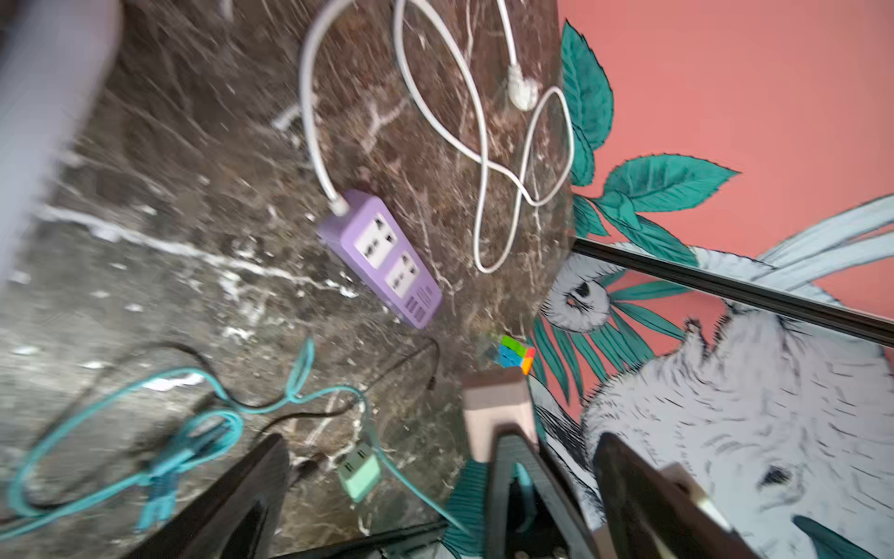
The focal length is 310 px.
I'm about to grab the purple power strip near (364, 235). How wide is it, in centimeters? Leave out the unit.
5.2
